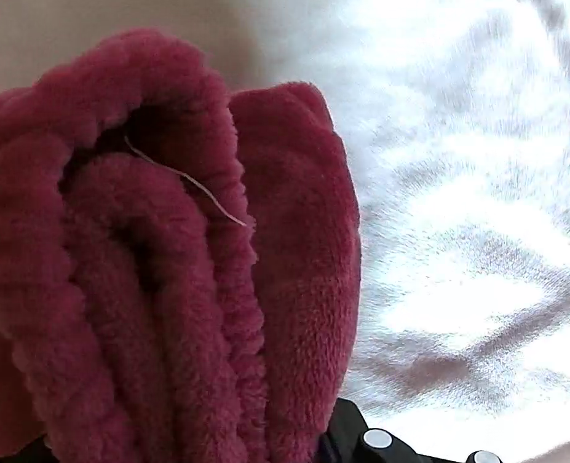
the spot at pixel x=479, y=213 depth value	147 mm.
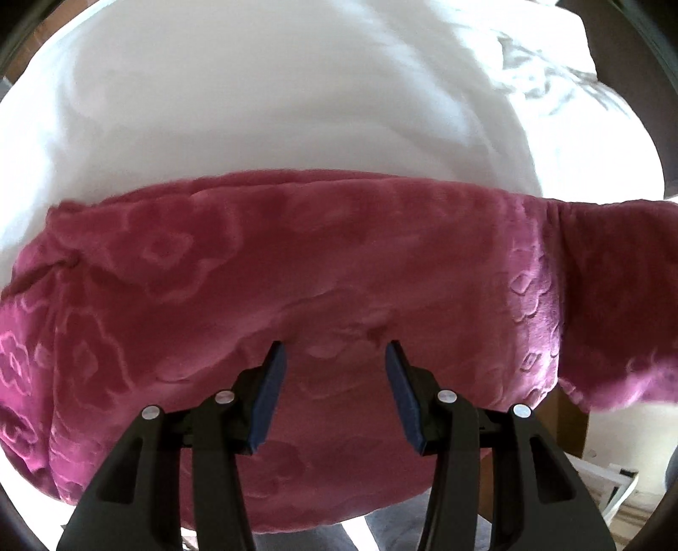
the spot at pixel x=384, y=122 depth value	176 mm.
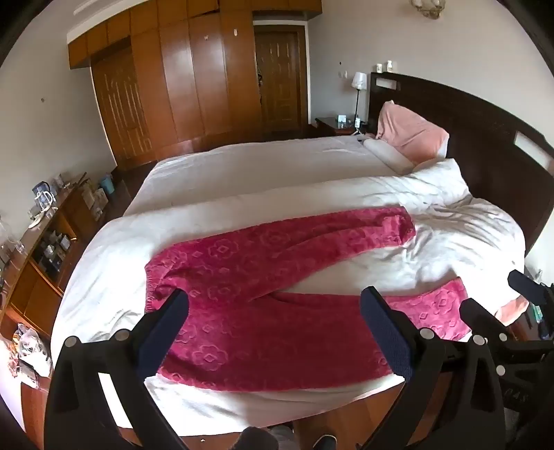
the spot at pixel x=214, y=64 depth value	2119 mm.
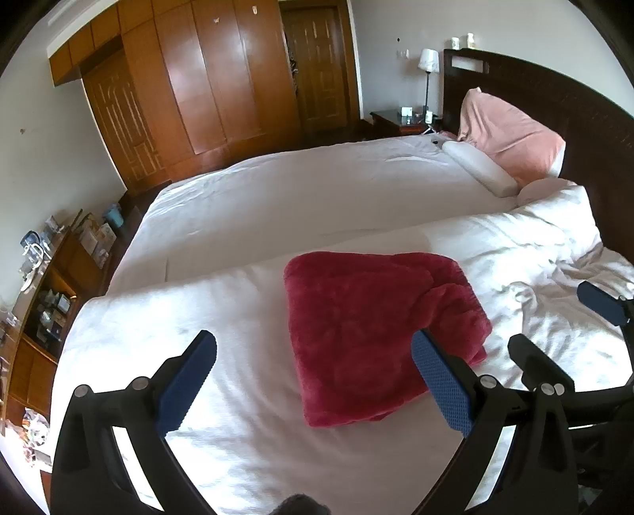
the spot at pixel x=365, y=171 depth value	1009 mm.
